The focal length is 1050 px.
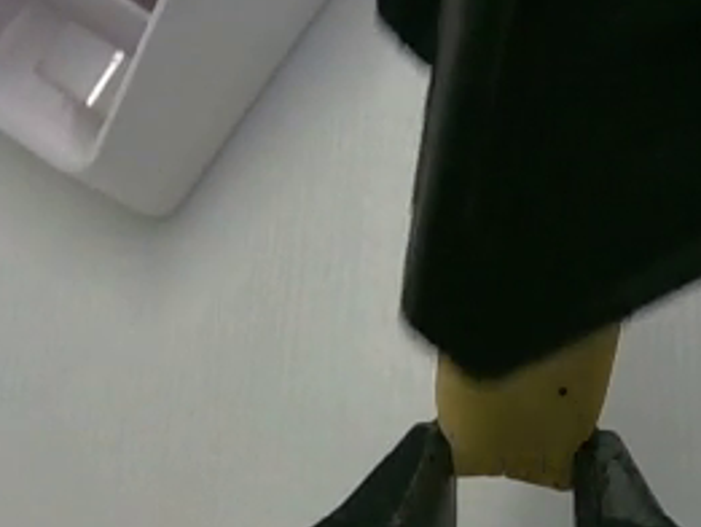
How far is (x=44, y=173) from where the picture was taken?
40.0 cm

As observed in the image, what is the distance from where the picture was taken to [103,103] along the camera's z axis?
36.5cm

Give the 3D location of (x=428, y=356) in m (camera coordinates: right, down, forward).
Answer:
(0.027, 0.032, 0.365)

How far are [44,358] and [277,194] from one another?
0.322 feet

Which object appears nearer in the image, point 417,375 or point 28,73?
point 417,375

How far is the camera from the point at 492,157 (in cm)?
7.9

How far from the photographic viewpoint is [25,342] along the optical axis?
0.389 metres

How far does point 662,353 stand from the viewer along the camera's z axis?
1.153 feet

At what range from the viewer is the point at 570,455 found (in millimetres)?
132

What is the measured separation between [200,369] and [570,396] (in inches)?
10.34

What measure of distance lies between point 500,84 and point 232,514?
0.311 meters

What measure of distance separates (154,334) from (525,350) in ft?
0.991

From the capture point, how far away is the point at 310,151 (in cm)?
38.6

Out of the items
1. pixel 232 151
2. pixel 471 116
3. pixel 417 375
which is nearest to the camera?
pixel 471 116

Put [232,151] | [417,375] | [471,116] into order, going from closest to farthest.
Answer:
[471,116] < [417,375] < [232,151]

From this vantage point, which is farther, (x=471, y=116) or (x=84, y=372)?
(x=84, y=372)

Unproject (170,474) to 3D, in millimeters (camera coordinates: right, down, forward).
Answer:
(-60, 73, 372)

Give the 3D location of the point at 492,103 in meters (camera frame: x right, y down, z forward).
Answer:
(0.010, -0.011, 0.076)

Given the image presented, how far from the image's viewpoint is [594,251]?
0.276ft

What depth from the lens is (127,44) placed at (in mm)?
346

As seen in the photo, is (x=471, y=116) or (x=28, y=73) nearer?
(x=471, y=116)

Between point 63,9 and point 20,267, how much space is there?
3.53 inches

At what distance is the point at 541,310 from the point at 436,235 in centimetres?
1.2
